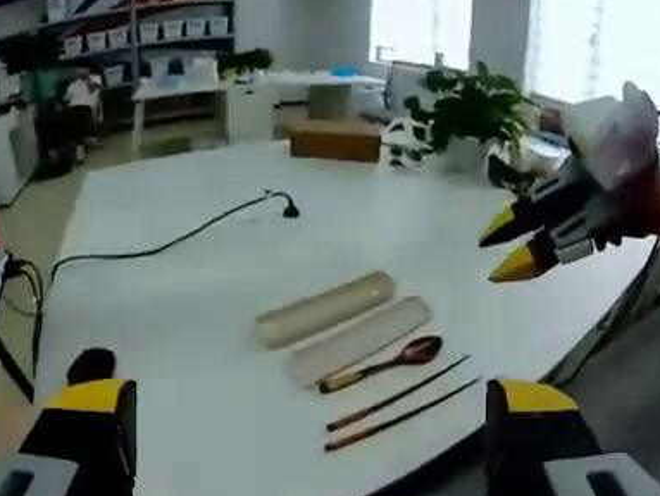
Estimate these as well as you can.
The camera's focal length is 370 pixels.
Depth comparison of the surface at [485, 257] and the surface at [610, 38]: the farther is the surface at [610, 38].
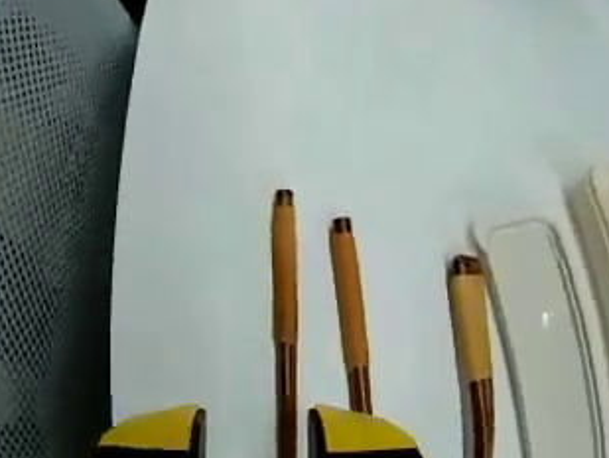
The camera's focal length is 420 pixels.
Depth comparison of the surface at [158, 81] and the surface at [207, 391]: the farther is the surface at [158, 81].
